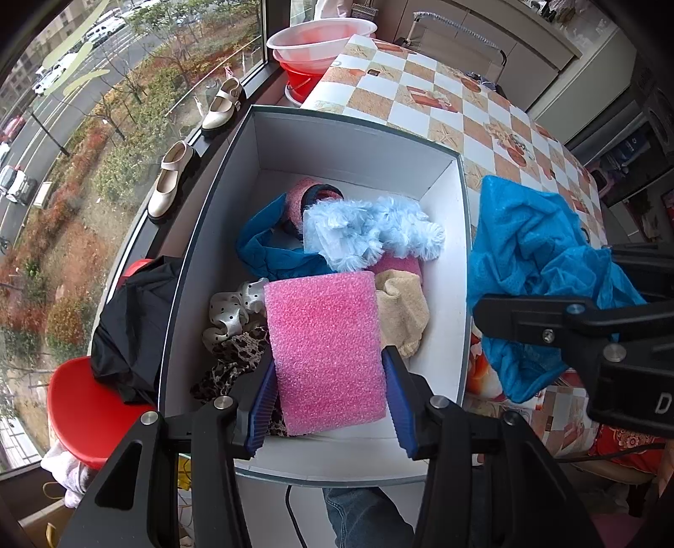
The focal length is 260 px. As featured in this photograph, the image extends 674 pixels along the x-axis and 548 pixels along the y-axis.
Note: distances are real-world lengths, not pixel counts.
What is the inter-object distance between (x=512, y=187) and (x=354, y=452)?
21.7cm

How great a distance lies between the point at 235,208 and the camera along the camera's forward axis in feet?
0.721

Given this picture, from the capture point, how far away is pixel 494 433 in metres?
0.060

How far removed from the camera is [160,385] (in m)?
0.131

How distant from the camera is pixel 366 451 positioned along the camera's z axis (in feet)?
0.634

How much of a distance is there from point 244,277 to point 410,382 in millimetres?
196

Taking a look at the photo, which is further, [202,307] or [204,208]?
[202,307]

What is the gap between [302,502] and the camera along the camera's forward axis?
65.4 cm

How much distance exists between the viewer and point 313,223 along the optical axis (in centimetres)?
19.8

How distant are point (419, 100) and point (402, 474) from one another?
509 millimetres

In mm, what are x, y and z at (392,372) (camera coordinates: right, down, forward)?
(24, 33, 96)

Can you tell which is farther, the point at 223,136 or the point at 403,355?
the point at 223,136

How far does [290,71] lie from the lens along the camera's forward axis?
2.187ft

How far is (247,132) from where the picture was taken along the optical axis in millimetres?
193

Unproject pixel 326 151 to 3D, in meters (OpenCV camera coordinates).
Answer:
(-0.005, -0.138, 0.238)

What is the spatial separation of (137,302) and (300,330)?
0.426 metres

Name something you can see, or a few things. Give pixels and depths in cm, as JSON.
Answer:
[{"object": "grey storage box", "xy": [349, 130], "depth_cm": 20.5}, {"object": "pink foam sponge", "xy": [324, 345], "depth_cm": 10.2}, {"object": "beige cloth", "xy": [400, 307], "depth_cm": 19.7}, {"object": "teal cloth", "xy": [265, 249], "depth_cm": 21.2}]
